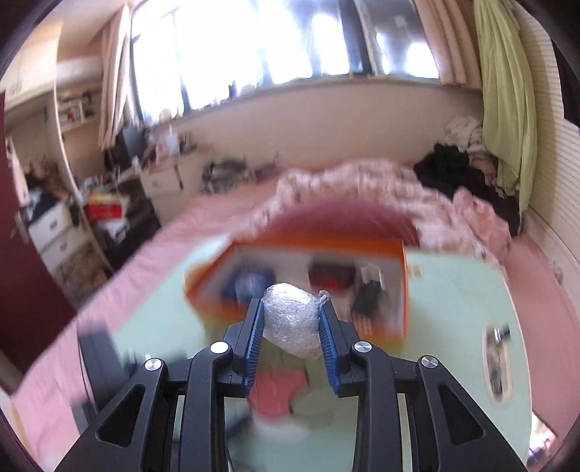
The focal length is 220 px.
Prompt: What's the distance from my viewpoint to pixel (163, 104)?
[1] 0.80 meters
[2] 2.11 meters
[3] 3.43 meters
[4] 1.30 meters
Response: 4

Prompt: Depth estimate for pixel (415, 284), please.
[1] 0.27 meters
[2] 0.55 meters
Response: 1

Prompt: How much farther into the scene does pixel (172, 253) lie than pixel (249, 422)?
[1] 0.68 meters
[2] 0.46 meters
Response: 1

